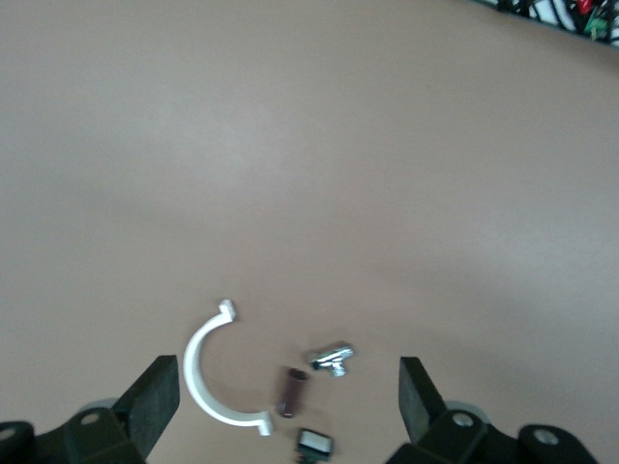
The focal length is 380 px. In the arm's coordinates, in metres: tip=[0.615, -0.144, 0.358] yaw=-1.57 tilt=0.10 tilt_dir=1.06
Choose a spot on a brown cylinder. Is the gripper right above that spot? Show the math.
Brown cylinder: at (297, 377)
Where the gripper would land: (328, 269)
Gap right in the picture ≈ -0.045 m
Gap up in the picture ≈ -0.148 m
Picture right, in the arm's axes = (cos(yaw), sin(yaw)) = (cos(-1.57), sin(-1.57)) = (0.001, -1.000)
Picture up, in the arm's axes = (-sin(yaw), cos(yaw)) = (1.000, 0.001)
Move = gap right × picture right + gap up × picture up = -0.045 × (0.001, -1.000) + (-0.148) × (1.000, 0.001) = (-0.148, 0.045) m
New position = tip + move = (0.615, -0.144) + (-0.148, 0.045) = (0.467, -0.099) m
Distance to move = √((-0.148)² + 0.045²) = 0.155 m
Lined up (within 0.02 m)? 0.155 ≥ 0.02, so no
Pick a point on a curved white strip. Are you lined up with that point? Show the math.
Curved white strip: at (222, 413)
Where the gripper would land: (328, 269)
Gap right in the picture ≈ -0.156 m
Gap up in the picture ≈ -0.208 m
Picture right, in the arm's axes = (cos(yaw), sin(yaw)) = (cos(-1.57), sin(-1.57)) = (0.001, -1.000)
Picture up, in the arm's axes = (-sin(yaw), cos(yaw)) = (1.000, 0.001)
Move = gap right × picture right + gap up × picture up = -0.156 × (0.001, -1.000) + (-0.208) × (1.000, 0.001) = (-0.208, 0.156) m
New position = tip + move = (0.615, -0.144) + (-0.208, 0.156) = (0.407, 0.012) m
Distance to move = √((-0.208)² + 0.156²) = 0.260 m
Lined up (within 0.02 m)? 0.260 ≥ 0.02, so no
